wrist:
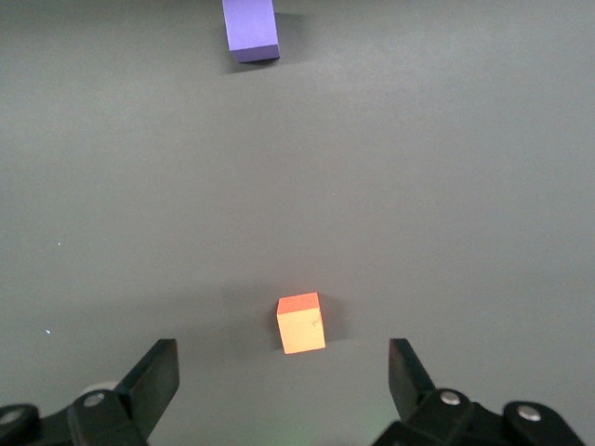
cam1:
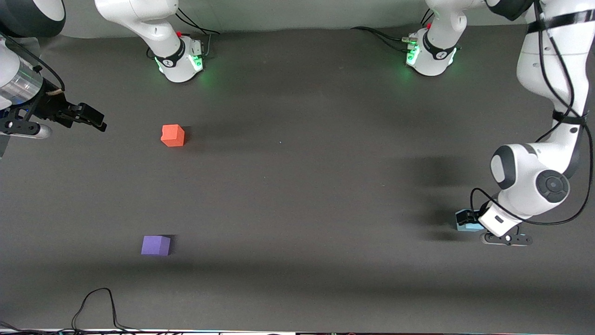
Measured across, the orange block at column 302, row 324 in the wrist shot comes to 6.4 cm.
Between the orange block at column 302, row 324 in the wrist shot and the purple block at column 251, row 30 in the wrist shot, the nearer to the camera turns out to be the purple block.
